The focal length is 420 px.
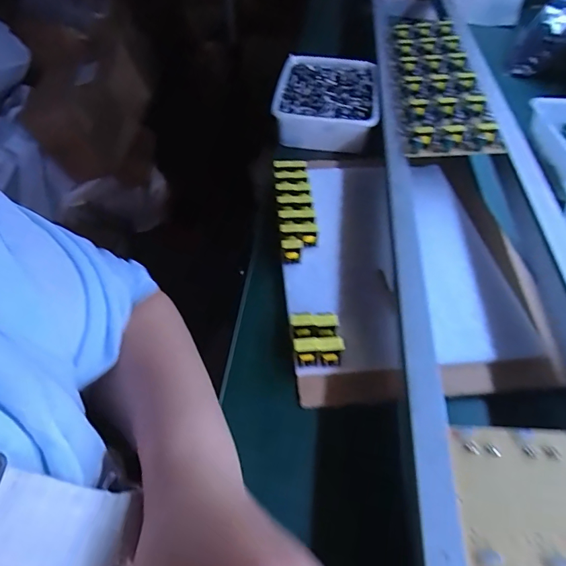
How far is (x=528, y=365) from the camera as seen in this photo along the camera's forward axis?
1.178ft

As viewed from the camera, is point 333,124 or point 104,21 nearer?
point 333,124

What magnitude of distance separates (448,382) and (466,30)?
3.218ft

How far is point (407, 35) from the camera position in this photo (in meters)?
0.716

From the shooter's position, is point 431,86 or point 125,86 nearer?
point 431,86

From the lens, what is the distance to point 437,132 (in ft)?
1.583

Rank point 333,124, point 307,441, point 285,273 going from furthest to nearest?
point 333,124 > point 285,273 > point 307,441

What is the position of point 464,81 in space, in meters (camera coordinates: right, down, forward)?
(0.246, -0.275, 0.568)

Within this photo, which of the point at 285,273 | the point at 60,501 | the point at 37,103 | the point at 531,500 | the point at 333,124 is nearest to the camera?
the point at 60,501

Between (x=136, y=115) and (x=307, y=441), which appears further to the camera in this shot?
(x=136, y=115)

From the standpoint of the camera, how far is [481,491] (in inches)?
9.79

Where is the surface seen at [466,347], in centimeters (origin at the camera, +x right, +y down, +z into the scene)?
(16.2, 5.7, 36.7)

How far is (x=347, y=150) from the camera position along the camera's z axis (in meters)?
0.586

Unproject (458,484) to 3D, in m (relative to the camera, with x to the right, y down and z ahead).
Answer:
(0.106, 0.122, 0.252)

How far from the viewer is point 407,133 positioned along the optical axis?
51.1cm

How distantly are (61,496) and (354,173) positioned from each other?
48.6 centimetres

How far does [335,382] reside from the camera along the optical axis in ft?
1.151

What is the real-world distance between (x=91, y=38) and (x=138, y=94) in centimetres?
22.9

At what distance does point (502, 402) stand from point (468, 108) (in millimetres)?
371

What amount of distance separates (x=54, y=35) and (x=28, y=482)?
170.8 centimetres

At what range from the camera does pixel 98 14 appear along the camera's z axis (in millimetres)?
1461

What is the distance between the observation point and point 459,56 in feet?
2.066

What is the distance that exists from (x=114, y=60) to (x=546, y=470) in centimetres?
173.8
